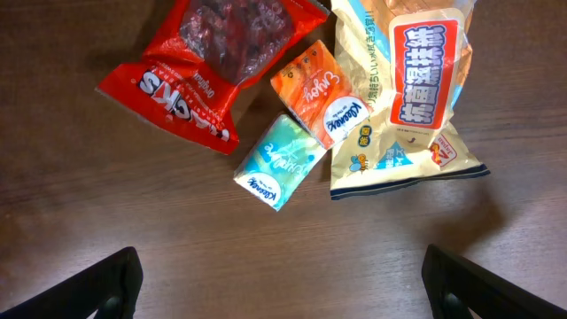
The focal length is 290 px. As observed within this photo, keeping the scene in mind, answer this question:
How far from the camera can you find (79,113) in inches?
10.08

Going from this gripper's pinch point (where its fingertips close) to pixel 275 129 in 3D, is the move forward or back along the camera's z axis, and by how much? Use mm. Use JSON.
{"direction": "forward", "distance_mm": 148}

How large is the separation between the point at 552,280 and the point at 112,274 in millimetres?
465

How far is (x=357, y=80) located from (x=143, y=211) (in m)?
0.24

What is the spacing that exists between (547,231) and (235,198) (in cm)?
35.2

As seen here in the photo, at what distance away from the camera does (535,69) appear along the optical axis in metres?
0.27

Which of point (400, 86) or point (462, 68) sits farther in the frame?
point (400, 86)

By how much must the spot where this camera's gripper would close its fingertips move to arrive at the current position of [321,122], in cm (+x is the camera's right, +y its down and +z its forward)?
(3.0, -6.3, 13.4)

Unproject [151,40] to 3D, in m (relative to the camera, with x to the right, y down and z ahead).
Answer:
(-0.107, -0.097, 0.231)

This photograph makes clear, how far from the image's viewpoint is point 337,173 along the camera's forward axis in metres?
0.27

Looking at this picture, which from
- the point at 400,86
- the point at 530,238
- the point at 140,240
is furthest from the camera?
the point at 530,238

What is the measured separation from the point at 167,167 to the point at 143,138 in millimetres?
35

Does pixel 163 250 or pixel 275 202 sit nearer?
pixel 275 202

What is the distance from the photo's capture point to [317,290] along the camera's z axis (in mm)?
323

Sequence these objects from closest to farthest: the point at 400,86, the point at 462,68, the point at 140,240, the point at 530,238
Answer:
1. the point at 462,68
2. the point at 400,86
3. the point at 140,240
4. the point at 530,238

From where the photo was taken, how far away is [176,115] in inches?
9.56

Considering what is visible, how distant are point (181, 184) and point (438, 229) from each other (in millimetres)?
276

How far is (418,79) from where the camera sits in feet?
0.77

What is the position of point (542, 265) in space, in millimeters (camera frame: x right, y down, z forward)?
(303, 124, 334)

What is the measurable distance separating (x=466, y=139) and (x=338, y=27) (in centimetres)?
17.2

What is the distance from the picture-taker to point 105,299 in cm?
7.8

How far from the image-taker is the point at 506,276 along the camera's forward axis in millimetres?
335

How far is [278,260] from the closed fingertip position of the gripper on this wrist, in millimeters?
226

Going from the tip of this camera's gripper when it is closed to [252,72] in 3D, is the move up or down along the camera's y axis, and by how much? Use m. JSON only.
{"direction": "up", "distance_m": 0.100}

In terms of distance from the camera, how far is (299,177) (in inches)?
10.14

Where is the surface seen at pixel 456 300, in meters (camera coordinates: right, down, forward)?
(0.049, 0.040, 0.081)
